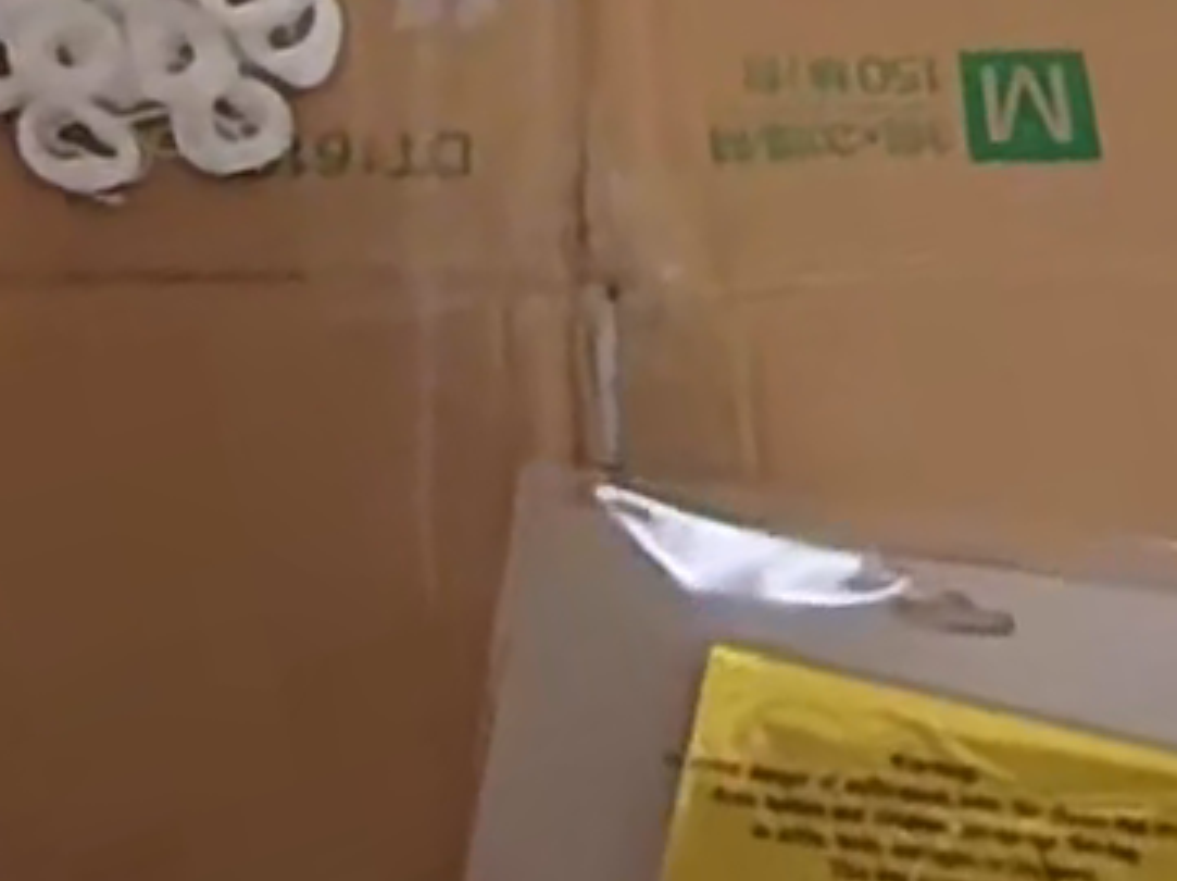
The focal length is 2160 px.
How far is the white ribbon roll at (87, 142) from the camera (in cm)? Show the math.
Endpoints: (15, 148), (143, 148)
Real span ≈ 3.0 cm
Apparent span = 143 - 15 = 128 px
Depth = focal length * real span / apparent span = 2160 * 3.0 / 128 = 50.6 cm
